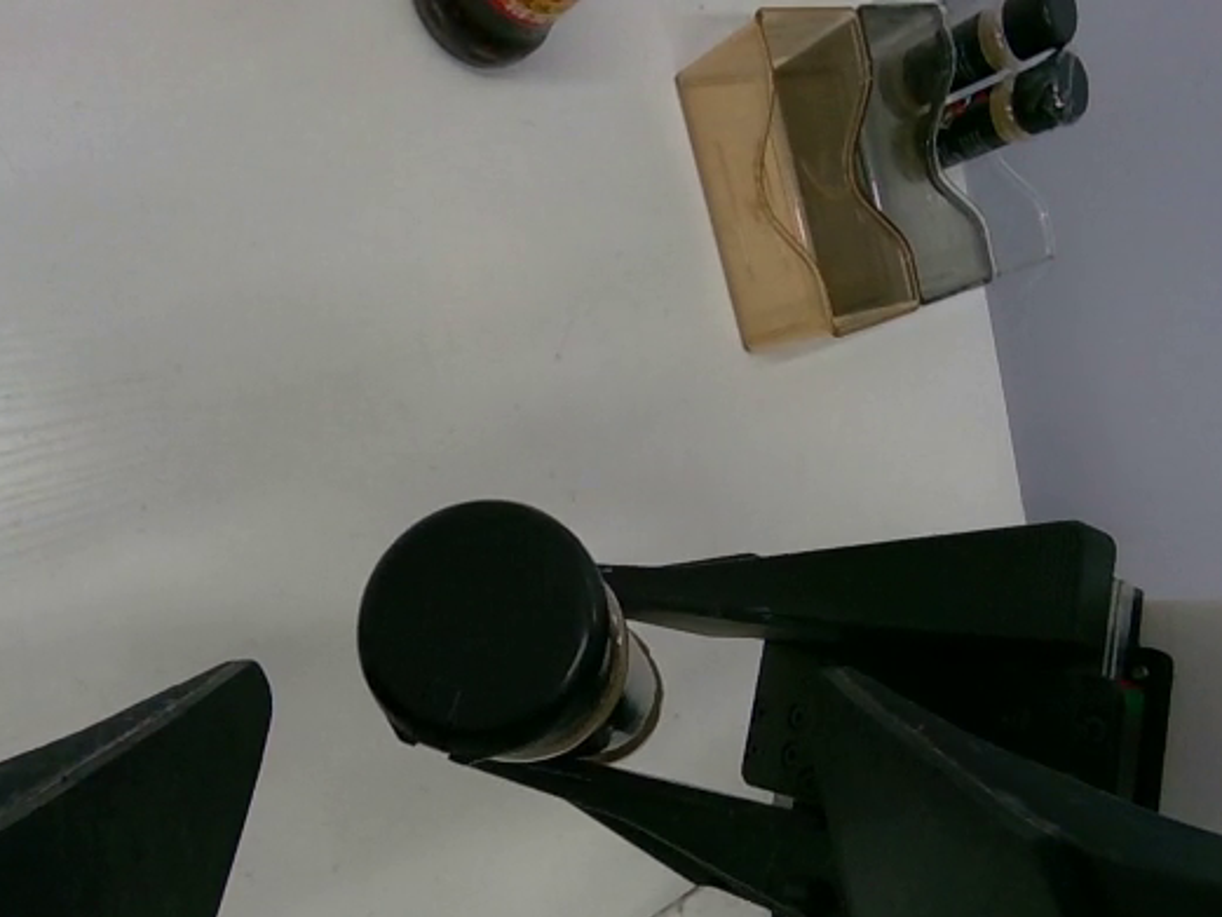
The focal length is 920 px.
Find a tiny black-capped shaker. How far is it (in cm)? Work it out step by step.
Position in the image: (1042, 99)
Opposite edges: (1000, 83), (1022, 142)
Apparent span = √((1022 - 1000)² + (142 - 83)²) = 63 px
Real span ≈ 3.6 cm
Depth = focal length · real span / apparent span = 920 · 3.6 / 63 = 52.6 cm
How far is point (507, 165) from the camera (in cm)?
42.4
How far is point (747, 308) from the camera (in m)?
0.50
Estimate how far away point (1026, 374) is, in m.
0.72
